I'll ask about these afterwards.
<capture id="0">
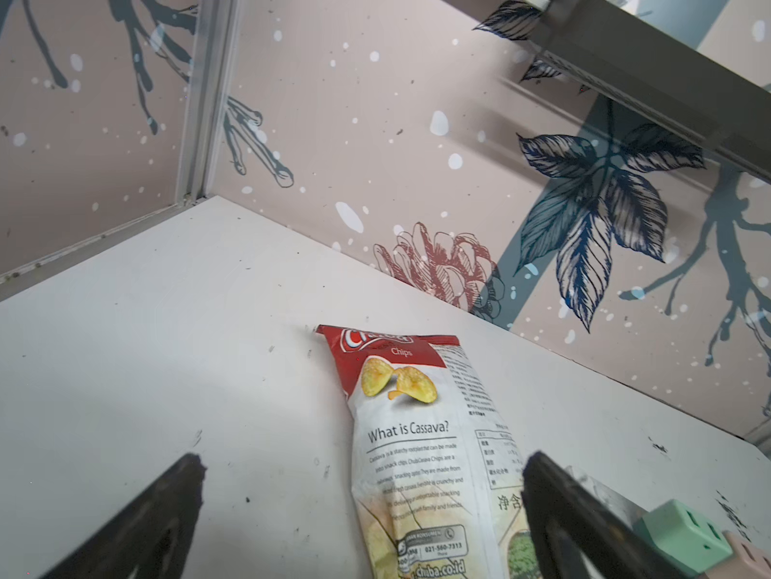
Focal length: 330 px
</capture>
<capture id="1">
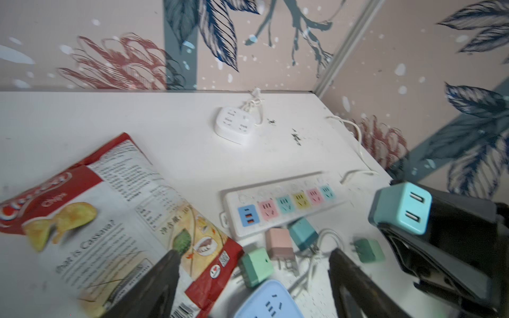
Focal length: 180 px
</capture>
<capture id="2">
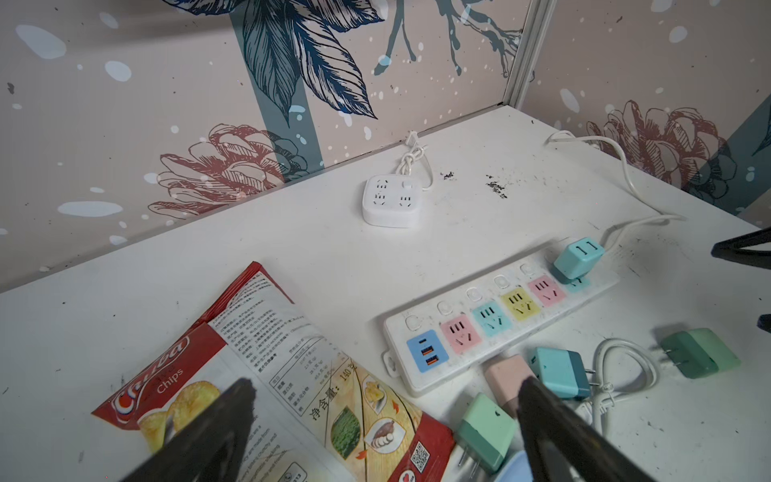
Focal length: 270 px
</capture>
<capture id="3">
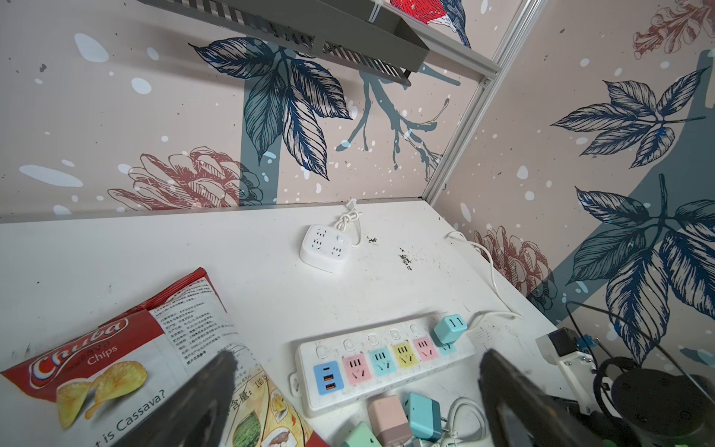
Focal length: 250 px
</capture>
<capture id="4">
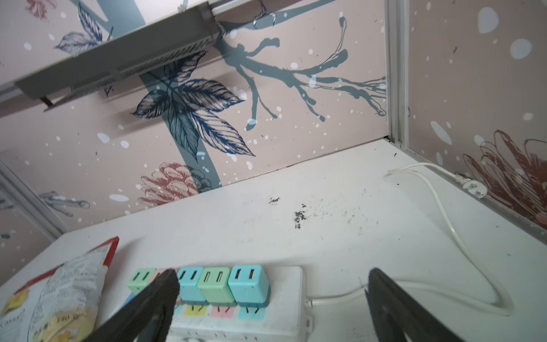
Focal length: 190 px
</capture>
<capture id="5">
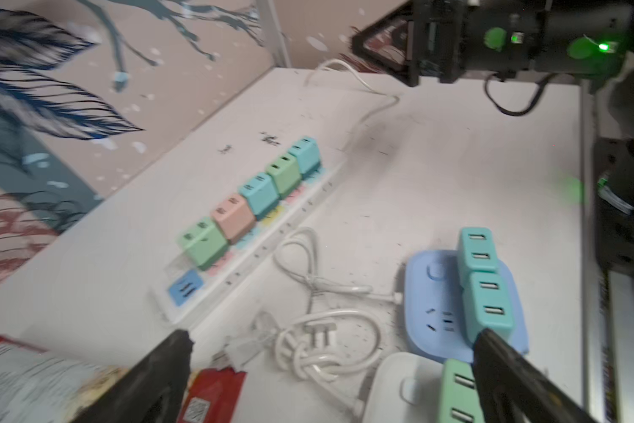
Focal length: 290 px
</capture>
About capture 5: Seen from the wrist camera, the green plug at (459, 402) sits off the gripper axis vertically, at 0.11 meters down.
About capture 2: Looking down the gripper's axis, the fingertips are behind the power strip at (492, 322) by 0.17 meters.
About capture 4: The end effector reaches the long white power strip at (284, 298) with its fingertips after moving 0.02 meters to the right, 0.15 meters down and 0.08 meters forward.
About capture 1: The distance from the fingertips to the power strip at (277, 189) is 0.29 meters.
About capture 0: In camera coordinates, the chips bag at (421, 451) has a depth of 0.23 meters.
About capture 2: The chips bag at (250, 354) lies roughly 0.20 meters from the fingertips.
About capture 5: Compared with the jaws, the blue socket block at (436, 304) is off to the right.
